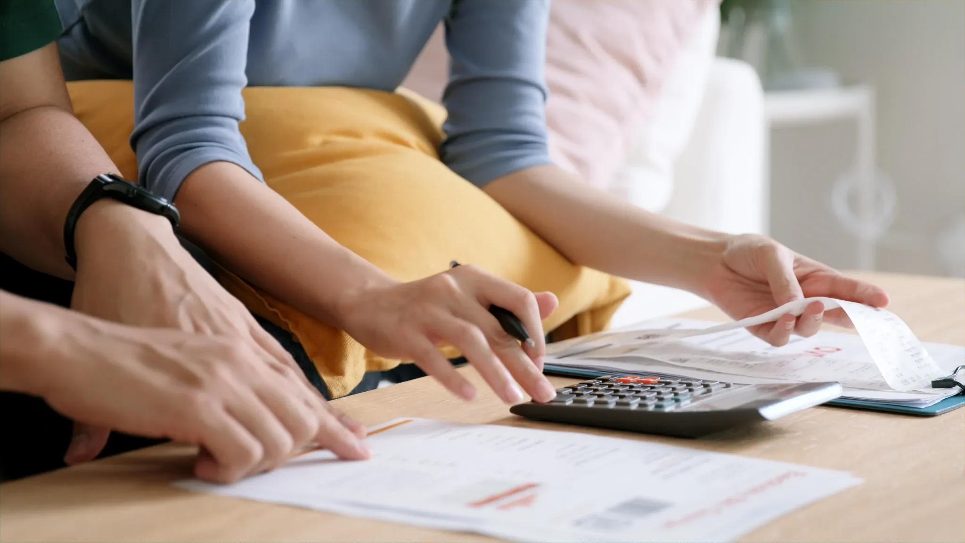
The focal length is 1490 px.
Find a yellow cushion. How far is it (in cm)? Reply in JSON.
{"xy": [373, 205], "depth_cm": 98.4}
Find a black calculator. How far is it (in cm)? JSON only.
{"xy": [674, 404], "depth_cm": 75.9}
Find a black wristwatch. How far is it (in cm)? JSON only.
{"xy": [119, 195], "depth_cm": 82.9}
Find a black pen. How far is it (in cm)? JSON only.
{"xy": [508, 320], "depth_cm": 79.0}
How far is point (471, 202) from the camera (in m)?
1.05
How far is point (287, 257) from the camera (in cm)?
89.8
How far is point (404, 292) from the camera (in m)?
0.83
